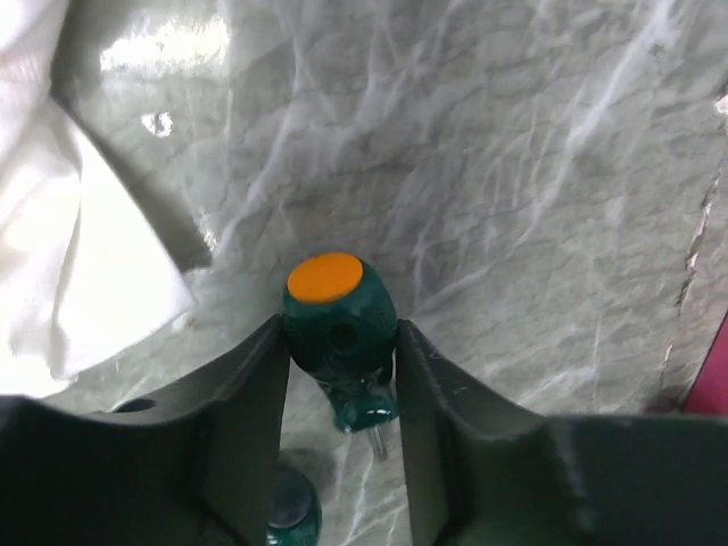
The depth at pixel (214, 507) is 6.9 centimetres.
Pixel (302, 243) lies at roughly 14.2 centimetres from the camera.
Of pixel (291, 420) and pixel (366, 181), the lower depth value goes to pixel (366, 181).
The range from the camera to pixel (311, 501) is 16.7 centimetres.
